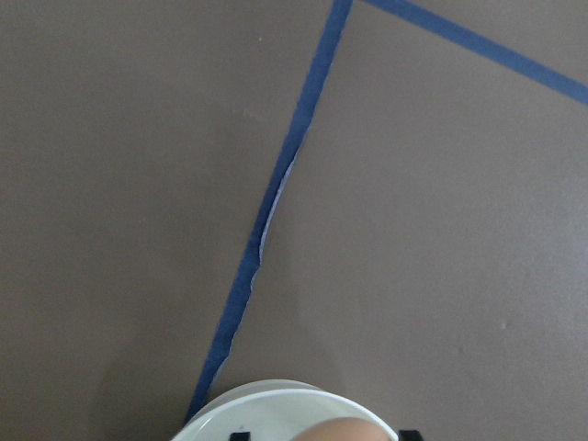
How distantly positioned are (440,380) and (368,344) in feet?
0.144

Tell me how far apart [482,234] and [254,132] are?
132 millimetres

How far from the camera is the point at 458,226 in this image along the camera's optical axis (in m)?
0.227

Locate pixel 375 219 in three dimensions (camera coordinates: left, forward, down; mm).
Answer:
(-42, 220, -2)

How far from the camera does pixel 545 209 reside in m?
0.235

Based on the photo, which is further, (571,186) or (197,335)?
(571,186)

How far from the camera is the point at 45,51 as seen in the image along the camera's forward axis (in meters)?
0.195

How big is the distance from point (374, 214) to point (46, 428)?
18.4 centimetres

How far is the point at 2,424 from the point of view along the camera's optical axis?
0.189 metres

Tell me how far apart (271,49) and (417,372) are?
0.591 ft

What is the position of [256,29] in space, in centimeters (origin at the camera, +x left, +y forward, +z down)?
(1.8, 21.0, -9.5)

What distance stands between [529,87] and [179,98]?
0.614 feet

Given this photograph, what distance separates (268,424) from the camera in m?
0.195

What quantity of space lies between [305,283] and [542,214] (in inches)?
5.40

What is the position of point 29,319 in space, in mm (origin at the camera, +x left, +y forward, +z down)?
(119, 192, 43)

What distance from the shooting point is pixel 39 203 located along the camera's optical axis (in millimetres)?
193

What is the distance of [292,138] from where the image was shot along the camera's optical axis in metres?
0.217

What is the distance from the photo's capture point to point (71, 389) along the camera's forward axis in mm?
194

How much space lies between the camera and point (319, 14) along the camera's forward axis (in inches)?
8.47

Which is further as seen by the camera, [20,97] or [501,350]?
[501,350]
